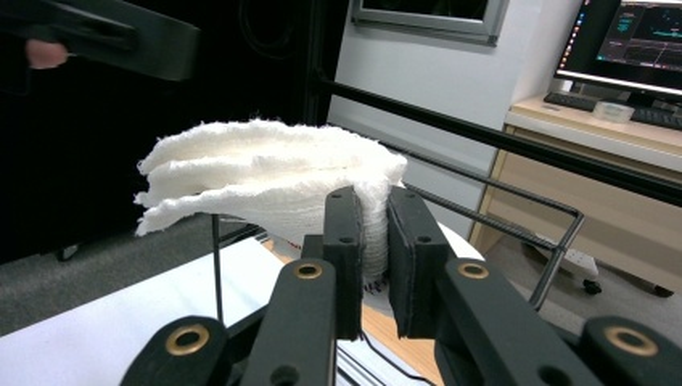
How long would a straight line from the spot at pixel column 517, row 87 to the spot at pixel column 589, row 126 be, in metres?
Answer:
~0.250 metres
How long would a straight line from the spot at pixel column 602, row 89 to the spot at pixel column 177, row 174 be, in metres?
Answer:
~1.759 metres
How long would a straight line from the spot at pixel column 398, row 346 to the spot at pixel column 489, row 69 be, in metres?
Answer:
~1.070 metres
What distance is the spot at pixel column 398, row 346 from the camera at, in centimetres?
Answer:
~43.0 centimetres
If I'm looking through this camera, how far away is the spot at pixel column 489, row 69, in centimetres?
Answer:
~119.1 centimetres
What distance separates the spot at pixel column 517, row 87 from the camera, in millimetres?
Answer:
~1170 millimetres
